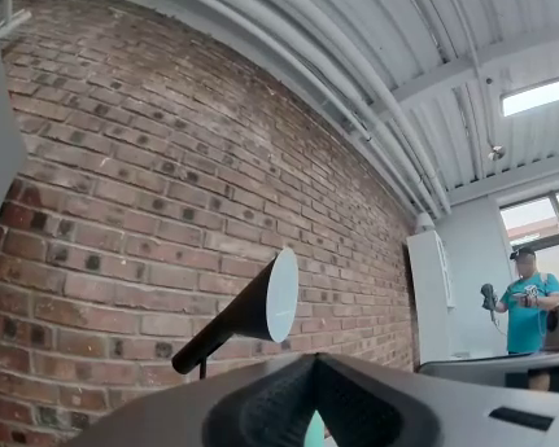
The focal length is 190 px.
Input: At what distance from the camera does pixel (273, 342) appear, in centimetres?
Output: It's 53.2 centimetres away.
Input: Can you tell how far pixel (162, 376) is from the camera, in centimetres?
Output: Approximately 33.8 centimetres.
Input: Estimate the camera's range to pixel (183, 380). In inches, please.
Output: Roughly 14.1 inches.
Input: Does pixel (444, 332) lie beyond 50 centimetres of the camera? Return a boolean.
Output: True
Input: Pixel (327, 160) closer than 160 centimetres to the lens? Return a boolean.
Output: True
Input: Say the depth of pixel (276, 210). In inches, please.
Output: Somewhere near 29.3 inches.
